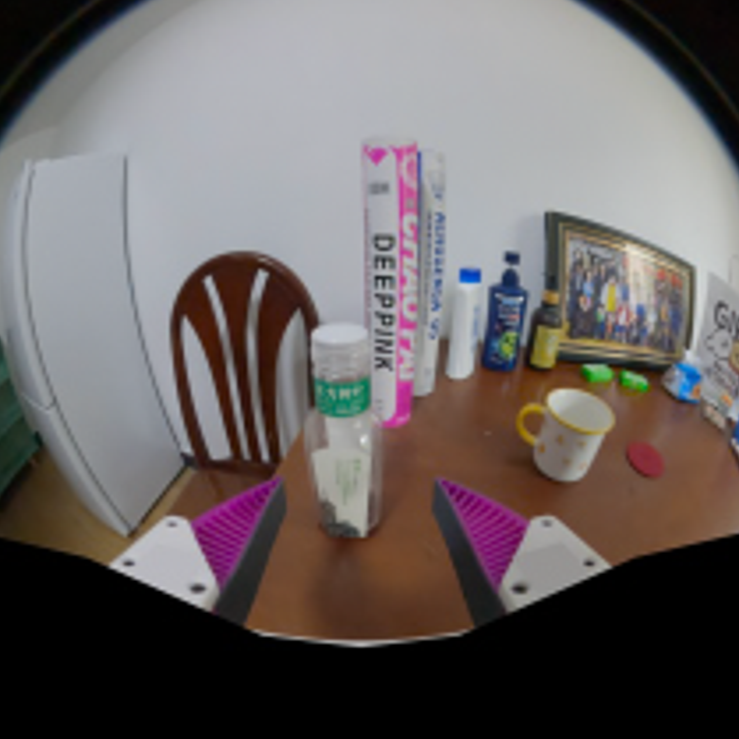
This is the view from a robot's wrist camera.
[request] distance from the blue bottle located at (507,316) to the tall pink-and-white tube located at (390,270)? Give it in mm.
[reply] 305 millimeters
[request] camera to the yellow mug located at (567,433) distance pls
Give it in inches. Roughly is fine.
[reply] 11 inches
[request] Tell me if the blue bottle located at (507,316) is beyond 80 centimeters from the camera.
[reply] no
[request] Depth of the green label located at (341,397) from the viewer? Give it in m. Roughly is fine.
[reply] 0.21 meters
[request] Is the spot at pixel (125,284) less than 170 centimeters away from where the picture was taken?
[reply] yes
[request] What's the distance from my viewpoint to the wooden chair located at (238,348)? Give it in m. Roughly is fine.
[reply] 0.69 meters
